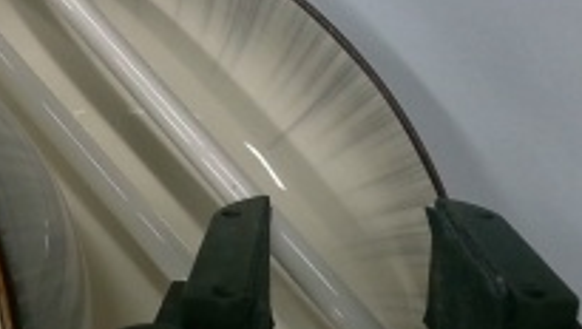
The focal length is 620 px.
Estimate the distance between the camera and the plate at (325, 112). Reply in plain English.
I'd say 12.5 centimeters.
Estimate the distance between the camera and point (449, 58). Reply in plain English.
I'd say 14.6 centimeters.
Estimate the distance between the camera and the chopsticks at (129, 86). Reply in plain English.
I'd say 10.8 centimeters.
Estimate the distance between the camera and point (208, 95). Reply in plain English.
I'd say 11.6 centimeters.
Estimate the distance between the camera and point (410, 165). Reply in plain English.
I'd say 10.2 centimeters.
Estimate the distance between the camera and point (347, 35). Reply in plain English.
I'd say 14.6 centimeters.
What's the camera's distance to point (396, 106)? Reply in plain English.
About 11.2 centimeters.
